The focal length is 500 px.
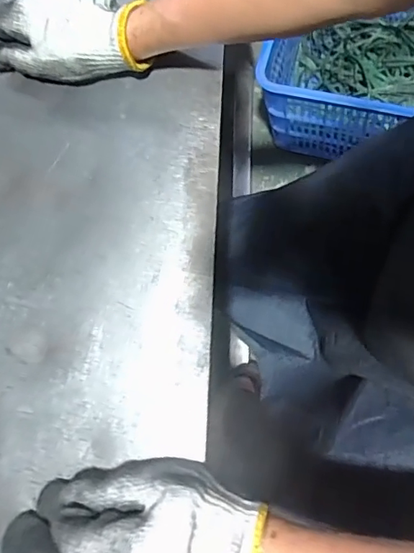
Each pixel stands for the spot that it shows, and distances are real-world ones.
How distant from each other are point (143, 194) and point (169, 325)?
0.110 metres

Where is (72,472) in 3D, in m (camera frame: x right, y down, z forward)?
(-0.089, 0.132, 0.408)

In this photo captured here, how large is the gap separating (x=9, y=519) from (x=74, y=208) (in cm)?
22.1

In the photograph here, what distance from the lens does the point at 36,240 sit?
17.13 inches

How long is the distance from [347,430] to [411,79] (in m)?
0.826

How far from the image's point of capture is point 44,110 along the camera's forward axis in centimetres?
44.9

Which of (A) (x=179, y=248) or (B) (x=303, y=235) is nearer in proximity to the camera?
(A) (x=179, y=248)

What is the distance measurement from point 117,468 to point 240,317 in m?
0.316

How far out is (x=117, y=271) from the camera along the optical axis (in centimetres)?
42.2

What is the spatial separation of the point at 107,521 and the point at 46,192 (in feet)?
0.808

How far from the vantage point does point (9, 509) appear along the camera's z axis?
0.408m

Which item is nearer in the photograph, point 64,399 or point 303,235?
point 64,399

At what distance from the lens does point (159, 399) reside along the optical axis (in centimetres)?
40.8

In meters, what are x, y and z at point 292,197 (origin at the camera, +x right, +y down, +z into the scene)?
(0.097, -0.090, 0.544)

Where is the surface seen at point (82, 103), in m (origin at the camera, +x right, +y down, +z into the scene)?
(-0.109, -0.156, 0.445)

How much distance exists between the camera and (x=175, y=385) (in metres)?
0.407

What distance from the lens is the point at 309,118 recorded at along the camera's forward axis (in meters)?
0.943

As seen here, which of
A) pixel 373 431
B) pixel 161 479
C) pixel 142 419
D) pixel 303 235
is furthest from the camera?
pixel 303 235

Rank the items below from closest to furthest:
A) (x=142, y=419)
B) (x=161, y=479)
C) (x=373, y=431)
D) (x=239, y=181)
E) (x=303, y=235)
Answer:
(x=161, y=479), (x=142, y=419), (x=373, y=431), (x=303, y=235), (x=239, y=181)

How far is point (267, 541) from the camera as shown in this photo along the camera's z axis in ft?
1.136

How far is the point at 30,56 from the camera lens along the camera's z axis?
419 millimetres

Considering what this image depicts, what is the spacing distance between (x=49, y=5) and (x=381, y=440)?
458 millimetres
